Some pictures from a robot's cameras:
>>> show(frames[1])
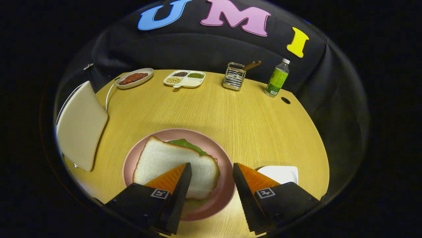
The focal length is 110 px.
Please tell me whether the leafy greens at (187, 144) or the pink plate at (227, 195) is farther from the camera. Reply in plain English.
That would be the leafy greens.

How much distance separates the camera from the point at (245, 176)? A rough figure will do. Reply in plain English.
10 centimeters or so.

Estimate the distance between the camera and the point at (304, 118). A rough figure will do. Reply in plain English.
Around 36 centimeters.

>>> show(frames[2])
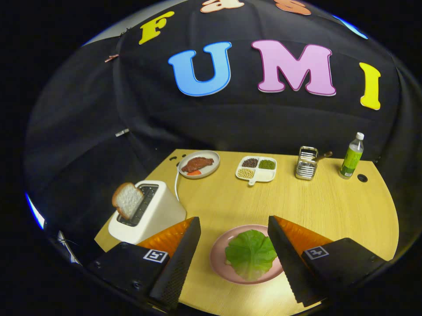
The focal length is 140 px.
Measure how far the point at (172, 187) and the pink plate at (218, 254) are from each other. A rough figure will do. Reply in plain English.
approx 37 centimeters

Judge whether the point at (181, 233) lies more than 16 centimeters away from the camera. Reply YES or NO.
NO

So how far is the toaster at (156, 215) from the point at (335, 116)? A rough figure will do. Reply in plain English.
It's about 78 centimeters.

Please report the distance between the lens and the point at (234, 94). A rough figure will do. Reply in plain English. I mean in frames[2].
I'd say 58 centimeters.

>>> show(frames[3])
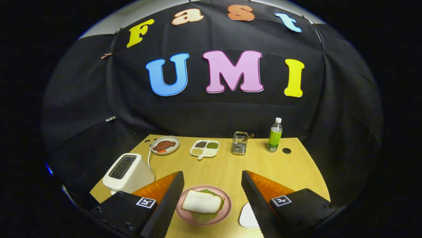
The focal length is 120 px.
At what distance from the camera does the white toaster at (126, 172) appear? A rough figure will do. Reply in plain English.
Approximately 29 centimeters.

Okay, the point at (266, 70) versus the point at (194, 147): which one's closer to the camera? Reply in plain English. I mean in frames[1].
The point at (194, 147), by the look of it.

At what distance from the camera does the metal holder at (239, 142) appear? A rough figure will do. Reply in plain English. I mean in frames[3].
Estimated at 59 centimeters.

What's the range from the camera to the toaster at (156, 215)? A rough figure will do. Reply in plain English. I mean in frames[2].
It's 29 centimeters away.

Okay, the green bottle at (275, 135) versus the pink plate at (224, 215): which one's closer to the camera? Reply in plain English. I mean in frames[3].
The pink plate.

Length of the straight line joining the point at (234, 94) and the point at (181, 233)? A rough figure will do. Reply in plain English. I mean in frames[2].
Straight line: 62 centimeters.

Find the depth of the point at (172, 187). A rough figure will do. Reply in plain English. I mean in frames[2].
The depth is 58 centimeters.

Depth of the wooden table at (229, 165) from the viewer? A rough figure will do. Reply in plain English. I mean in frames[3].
Approximately 51 centimeters.

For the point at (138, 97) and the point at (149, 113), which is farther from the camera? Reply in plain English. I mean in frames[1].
The point at (138, 97) is further.

